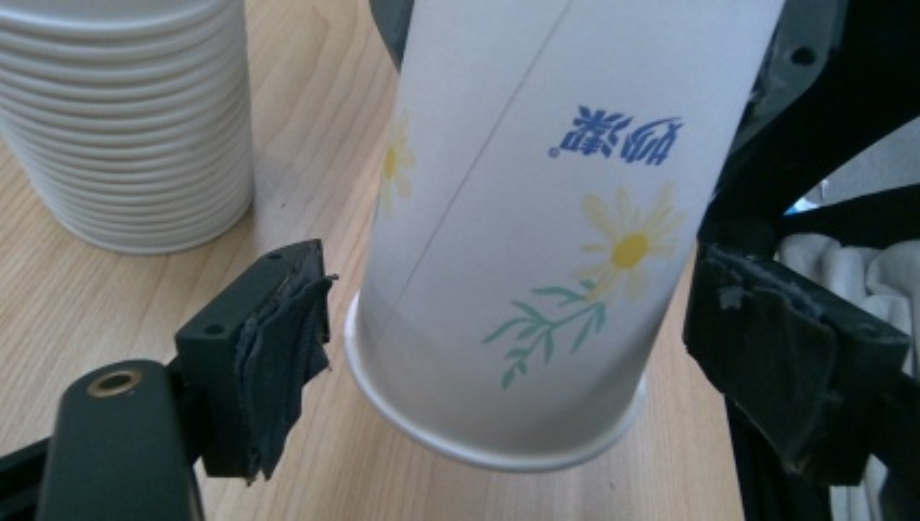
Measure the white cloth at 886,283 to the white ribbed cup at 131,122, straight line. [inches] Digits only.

14.2

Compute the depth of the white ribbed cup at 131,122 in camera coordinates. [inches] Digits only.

4.9

